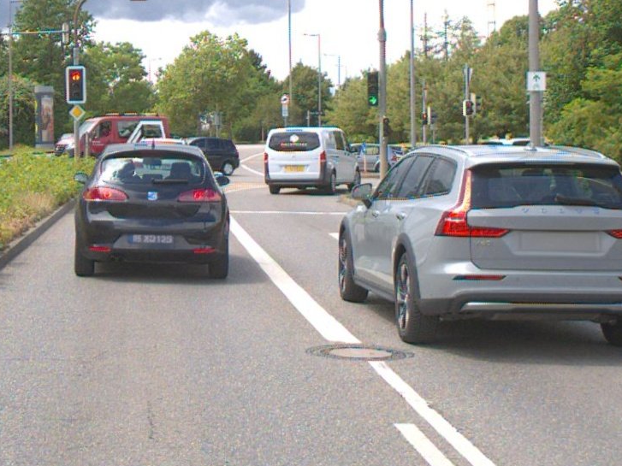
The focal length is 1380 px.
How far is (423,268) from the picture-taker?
1052cm

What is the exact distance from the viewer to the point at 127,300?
13.1 meters

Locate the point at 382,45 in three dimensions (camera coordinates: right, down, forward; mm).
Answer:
(1762, -4443, 34611)

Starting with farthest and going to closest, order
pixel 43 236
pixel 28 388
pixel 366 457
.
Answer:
pixel 43 236, pixel 28 388, pixel 366 457

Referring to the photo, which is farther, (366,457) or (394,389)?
(394,389)

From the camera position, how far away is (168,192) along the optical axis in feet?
47.9

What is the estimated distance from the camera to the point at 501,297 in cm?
964

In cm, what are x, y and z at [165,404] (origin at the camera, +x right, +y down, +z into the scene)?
(-85, 96, 812)

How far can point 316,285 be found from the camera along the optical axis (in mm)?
15022

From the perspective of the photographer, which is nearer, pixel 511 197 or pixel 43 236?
pixel 511 197

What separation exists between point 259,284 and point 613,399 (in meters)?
6.64

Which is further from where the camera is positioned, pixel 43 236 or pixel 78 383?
pixel 43 236

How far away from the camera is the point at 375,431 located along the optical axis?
24.9 ft

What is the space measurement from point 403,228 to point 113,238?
4.31 meters

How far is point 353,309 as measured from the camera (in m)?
13.0

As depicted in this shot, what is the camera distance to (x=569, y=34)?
3465cm

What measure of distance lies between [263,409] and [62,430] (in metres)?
1.28

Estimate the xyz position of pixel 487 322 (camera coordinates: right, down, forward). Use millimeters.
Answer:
(1231, 598, 10010)

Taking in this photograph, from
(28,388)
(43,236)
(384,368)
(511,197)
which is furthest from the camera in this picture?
(43,236)

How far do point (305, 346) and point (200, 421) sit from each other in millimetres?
2855

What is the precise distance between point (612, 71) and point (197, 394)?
79.9 feet

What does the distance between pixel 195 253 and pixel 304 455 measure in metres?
7.37

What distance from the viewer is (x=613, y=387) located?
8945 mm
